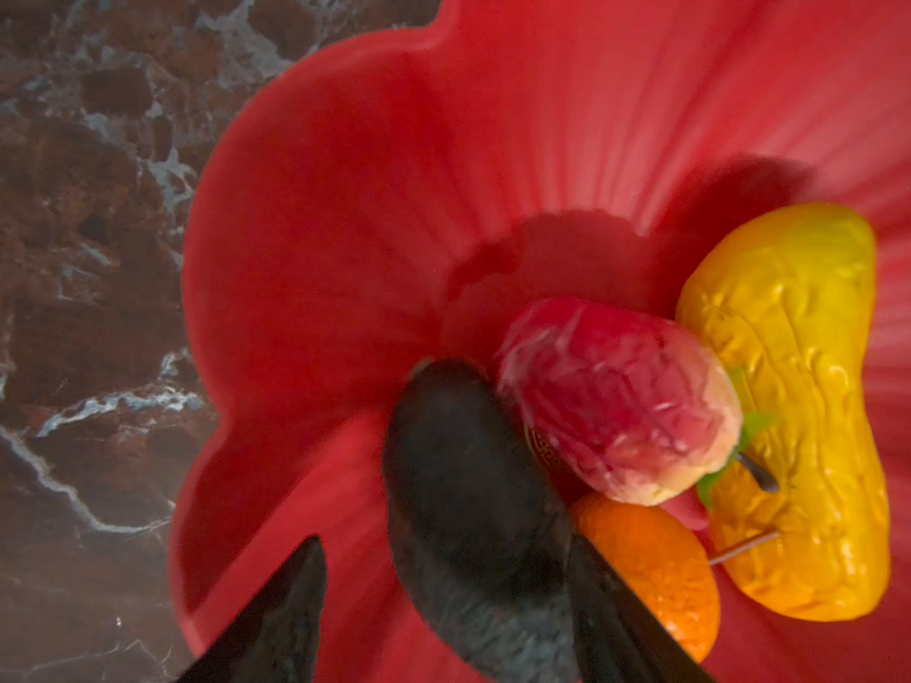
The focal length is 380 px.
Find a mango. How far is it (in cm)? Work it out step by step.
Pixel: (776, 300)
Opposite edges: (772, 212), (792, 617)
Size in pixels = √((792 − 772)² + (617 − 212)²) = 405 px
Actual size ≈ 11.6 cm
Distance = focal length × actual size / size in pixels = 380 × 11.6 / 405 = 10.9 cm
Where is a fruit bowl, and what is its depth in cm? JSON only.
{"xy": [503, 157], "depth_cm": 11.1}
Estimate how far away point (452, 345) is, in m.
0.133
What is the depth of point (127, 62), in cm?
11.5
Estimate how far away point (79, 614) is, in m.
0.142
